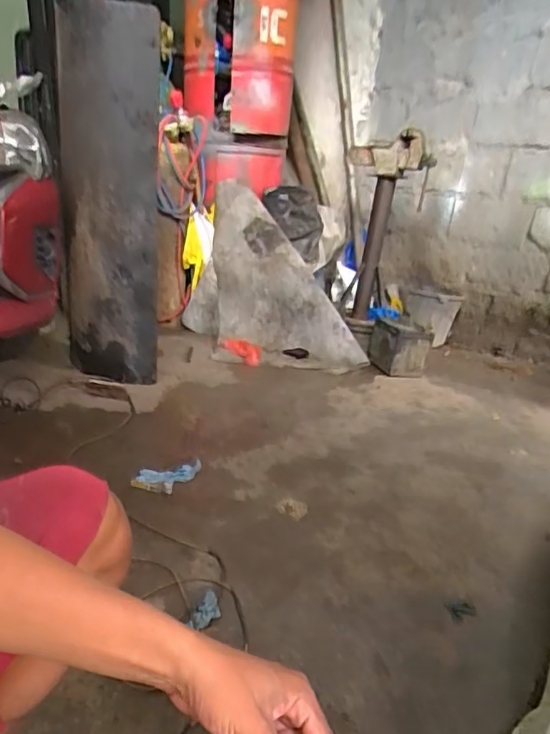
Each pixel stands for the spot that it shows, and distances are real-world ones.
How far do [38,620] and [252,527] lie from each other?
993mm

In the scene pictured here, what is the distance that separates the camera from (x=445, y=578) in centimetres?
117.7

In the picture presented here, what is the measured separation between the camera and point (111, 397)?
2.003 metres

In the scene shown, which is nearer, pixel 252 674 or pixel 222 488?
pixel 252 674

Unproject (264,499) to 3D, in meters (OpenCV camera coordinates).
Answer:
(-0.029, 0.393, 1.453)

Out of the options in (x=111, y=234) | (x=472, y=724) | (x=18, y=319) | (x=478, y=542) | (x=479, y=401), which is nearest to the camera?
(x=472, y=724)

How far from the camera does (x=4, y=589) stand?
31.8 centimetres

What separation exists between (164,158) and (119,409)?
1.255m

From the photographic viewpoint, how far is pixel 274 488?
151.3 cm

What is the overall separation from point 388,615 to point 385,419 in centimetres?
115.7

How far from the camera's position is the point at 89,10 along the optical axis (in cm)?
187.6

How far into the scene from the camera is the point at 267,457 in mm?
1733

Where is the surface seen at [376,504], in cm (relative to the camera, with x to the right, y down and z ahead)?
(28.0, 39.9, 143.6)

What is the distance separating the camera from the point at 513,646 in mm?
1001

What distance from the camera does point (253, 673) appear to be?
0.335 meters

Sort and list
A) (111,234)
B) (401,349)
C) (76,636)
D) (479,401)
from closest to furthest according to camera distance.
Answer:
(76,636)
(111,234)
(479,401)
(401,349)

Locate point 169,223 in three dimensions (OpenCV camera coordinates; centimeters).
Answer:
(-53.2, -62.4, 284.9)

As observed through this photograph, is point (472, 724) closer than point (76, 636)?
No

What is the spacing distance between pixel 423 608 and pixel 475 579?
0.680 ft

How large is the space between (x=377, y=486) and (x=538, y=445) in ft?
2.623

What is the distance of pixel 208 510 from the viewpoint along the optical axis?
1.356 meters

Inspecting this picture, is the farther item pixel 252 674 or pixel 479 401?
pixel 479 401

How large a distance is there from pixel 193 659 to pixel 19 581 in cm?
13.6
